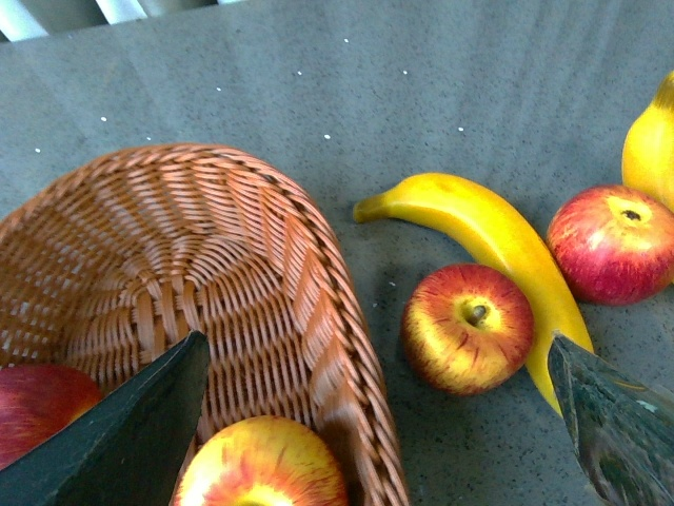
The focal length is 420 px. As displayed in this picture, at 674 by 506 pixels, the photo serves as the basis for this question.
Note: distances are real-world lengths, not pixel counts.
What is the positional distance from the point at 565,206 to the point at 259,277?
201mm

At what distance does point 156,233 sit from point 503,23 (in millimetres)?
400

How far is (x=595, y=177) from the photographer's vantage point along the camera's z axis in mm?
325

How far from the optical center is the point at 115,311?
0.277 metres

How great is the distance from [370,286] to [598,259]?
0.138m

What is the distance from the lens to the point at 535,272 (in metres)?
0.247

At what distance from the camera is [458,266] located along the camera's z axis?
0.764ft

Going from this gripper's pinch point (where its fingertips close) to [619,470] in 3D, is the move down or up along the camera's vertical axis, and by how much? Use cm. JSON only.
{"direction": "down", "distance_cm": 1.8}

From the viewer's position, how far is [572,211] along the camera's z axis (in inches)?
9.75

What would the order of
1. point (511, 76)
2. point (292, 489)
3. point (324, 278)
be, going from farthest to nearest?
point (511, 76) > point (324, 278) > point (292, 489)

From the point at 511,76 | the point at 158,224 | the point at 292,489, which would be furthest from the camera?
the point at 511,76

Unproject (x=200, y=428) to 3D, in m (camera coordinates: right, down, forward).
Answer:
(-0.077, 0.096, 0.238)

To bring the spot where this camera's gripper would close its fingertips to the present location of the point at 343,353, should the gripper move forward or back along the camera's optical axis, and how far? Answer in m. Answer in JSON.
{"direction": "forward", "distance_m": 0.093}

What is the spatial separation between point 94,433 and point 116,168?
0.811ft

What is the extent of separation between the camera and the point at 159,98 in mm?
411

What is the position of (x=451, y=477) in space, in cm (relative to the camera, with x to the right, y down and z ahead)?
(6.4, 12.1, 23.3)

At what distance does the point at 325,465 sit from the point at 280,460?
2.1cm

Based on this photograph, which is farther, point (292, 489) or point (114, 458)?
point (292, 489)

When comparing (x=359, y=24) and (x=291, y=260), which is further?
(x=359, y=24)

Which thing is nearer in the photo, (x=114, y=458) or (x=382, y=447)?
(x=114, y=458)

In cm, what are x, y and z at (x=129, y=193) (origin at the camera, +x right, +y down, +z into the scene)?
(-14.1, -4.5, 28.5)

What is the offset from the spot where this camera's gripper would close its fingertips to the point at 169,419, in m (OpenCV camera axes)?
(-0.041, 0.009, -0.021)

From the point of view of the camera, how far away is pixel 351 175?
343 millimetres

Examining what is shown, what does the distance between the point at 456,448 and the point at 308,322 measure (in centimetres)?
11.2

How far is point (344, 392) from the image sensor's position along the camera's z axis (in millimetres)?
194

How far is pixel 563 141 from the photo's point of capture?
34.6 cm

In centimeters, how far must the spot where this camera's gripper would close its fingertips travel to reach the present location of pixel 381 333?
17.7
